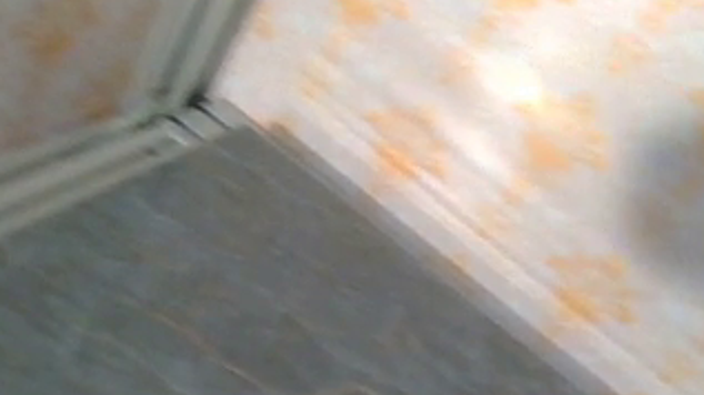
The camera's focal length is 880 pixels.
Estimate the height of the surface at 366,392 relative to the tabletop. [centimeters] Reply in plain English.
Relative to the tabletop, the height of the surface at 366,392 is 0.0 cm.

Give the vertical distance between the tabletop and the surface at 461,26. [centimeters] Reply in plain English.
Measured up from the tabletop, the surface at 461,26 is at 11.3 cm.

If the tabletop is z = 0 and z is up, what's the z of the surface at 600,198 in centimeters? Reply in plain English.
Measured up from the tabletop, the surface at 600,198 is at 8.3 cm.

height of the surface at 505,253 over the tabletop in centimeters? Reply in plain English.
Measured up from the tabletop, the surface at 505,253 is at 1.9 cm.

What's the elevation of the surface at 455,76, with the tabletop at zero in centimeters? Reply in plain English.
The surface at 455,76 is 8.8 cm above the tabletop.

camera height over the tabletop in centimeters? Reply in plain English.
The lens's height over the tabletop is 26.0 cm.

